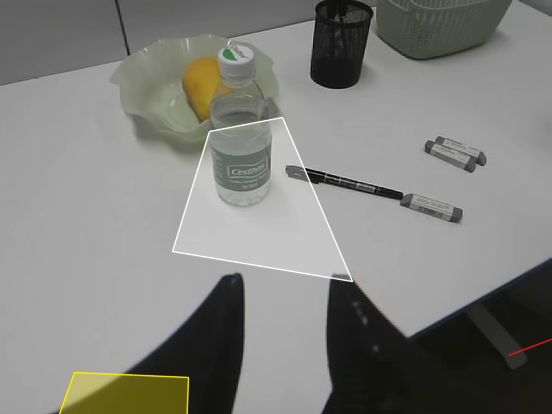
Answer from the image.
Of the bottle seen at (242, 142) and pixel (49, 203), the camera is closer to the bottle seen at (242, 142).
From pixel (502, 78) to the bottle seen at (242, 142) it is 18.9 inches.
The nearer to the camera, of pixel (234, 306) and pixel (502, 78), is pixel (234, 306).
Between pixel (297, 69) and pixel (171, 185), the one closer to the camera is pixel (171, 185).
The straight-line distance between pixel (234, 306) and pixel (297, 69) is 24.0 inches.
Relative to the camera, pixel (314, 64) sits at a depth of 24.8 inches.
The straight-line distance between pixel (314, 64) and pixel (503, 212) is 12.9 inches.
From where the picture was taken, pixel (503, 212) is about 18.6 inches away.
